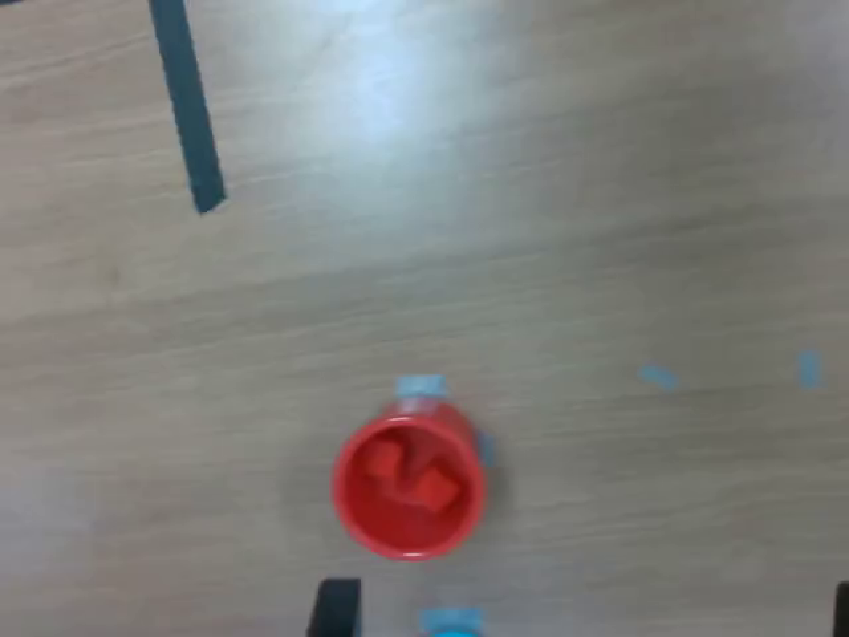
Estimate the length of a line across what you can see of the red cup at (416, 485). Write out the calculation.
Physical size ≈ 9.4 cm
Opposite edges: (368, 424), (461, 542)
Apparent size = √((461 − 368)² + (542 − 424)²) = 150 px
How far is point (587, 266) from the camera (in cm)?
53.3
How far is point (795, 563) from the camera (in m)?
0.56
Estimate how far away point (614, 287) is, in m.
0.53
